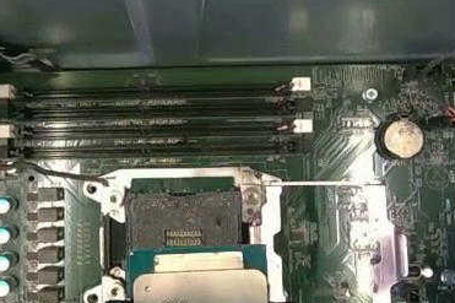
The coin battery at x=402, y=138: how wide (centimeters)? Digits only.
2.5
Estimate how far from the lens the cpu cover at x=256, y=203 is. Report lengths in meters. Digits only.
0.243
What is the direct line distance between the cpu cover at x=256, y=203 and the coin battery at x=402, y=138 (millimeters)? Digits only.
82
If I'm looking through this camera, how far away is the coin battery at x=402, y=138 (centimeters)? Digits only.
24.6
